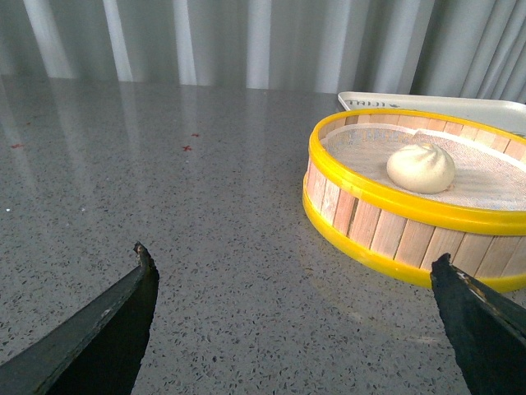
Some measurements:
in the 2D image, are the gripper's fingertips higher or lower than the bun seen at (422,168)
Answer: Lower.
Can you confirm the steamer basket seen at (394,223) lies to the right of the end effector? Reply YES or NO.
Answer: YES.
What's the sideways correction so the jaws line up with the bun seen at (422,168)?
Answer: Right: 12.9 centimeters.
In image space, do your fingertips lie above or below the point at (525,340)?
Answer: Above.
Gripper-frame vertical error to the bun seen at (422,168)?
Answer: Down: 4.6 centimeters.
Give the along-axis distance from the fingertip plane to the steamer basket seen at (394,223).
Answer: ~10.8 centimeters.
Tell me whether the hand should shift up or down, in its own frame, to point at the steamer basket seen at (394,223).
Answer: Down.
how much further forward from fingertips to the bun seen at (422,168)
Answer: ~18.2 centimeters.
